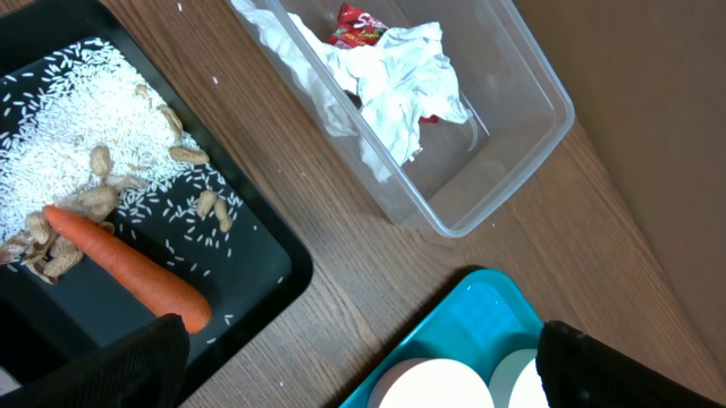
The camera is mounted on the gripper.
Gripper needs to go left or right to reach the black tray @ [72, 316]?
left
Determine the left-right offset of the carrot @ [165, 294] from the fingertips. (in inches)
left by 5.7 inches
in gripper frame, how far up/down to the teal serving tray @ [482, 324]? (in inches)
down by 8.5 inches
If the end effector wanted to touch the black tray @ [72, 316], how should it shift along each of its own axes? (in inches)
left by 8.4 inches; down by 4.6 inches; forward by 5.2 inches
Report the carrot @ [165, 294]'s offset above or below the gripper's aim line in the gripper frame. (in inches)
down by 4.0 inches
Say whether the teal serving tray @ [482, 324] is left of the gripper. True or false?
false
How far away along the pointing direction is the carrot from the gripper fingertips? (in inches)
5.4 inches
